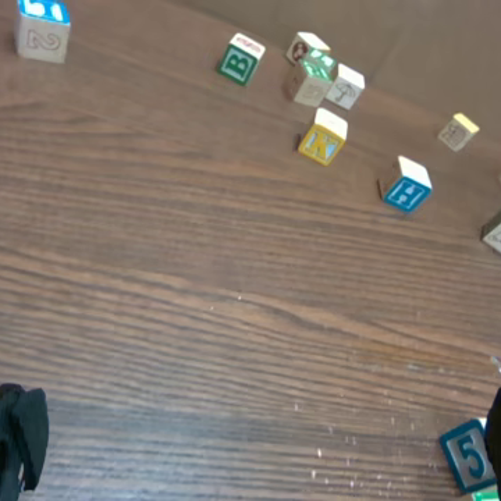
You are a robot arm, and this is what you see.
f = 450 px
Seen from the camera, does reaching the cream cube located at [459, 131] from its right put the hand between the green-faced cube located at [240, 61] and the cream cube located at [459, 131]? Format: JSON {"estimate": "no"}
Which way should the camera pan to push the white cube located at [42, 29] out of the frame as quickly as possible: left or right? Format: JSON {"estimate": "right"}
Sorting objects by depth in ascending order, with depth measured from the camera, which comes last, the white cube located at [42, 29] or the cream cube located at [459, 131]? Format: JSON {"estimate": "the cream cube"}
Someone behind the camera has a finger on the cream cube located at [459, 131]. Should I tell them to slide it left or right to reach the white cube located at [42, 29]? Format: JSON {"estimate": "left"}
